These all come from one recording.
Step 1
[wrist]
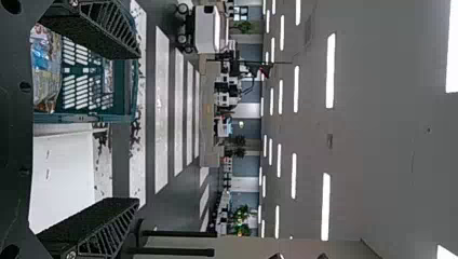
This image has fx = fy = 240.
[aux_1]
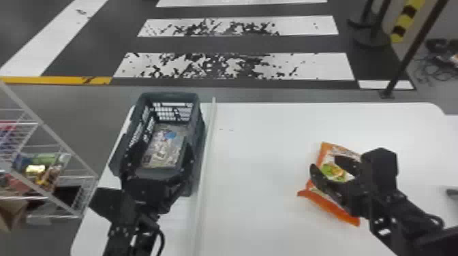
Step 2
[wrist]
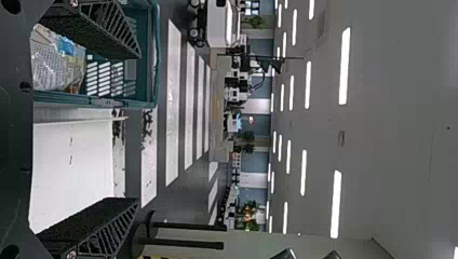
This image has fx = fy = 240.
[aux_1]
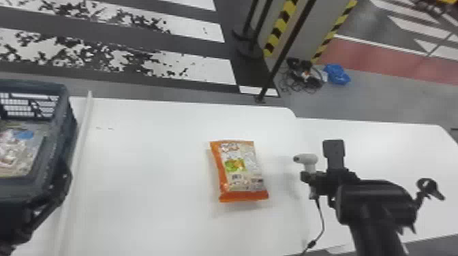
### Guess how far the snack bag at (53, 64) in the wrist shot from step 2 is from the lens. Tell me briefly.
1.1 ft.

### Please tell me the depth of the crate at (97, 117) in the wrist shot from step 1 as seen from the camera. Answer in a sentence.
It's 1.1 ft away.

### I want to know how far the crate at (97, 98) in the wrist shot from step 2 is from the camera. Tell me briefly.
1.0 ft from the camera.

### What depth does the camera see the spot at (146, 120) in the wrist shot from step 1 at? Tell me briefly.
9.2 ft.

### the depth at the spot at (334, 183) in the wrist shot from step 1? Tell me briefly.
12.4 ft or so.

